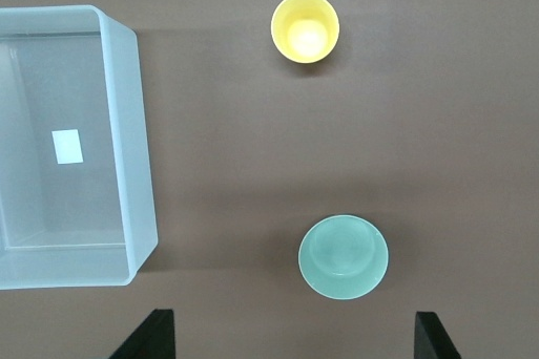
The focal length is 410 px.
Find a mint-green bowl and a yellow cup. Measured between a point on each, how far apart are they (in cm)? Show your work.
Mint-green bowl: at (344, 256), depth ~ 59.3 cm
Yellow cup: at (304, 25), depth ~ 53.4 cm
Offset across the image ~ 32.2 cm
Depth offset = 59.3 - 53.4 = 5.9 cm
Distance = sqrt(offset across the image**2 + depth offset**2) = sqrt(32.2**2 + 5.9**2) = 32.7 cm
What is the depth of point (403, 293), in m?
0.604
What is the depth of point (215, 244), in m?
0.589
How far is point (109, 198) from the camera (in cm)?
57.3
